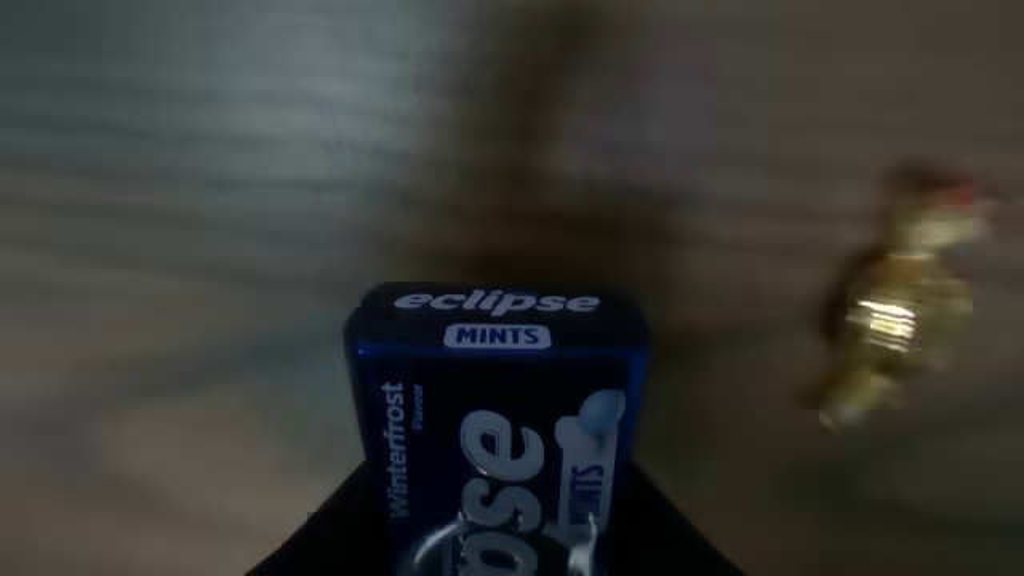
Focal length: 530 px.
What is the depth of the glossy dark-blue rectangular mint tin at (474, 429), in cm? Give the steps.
Physical span ≈ 3.3 cm
Endpoints: (360, 429), (632, 429)
Span in the image = 632 - 360 = 272 px
Depth = focal length * physical span / span in the image = 530 * 3.3 / 272 = 6.4 cm
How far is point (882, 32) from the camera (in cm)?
8.8
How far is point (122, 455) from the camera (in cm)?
11.4
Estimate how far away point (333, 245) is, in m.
0.101
